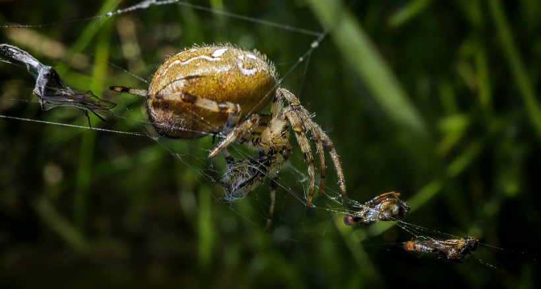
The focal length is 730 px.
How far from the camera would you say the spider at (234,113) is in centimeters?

7.0 centimetres

